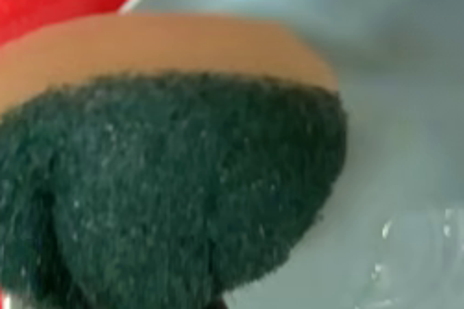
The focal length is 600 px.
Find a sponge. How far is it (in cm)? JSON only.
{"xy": [117, 163], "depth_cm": 7.2}
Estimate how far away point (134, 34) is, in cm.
8.0
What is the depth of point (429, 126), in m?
0.148
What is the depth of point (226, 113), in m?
0.073
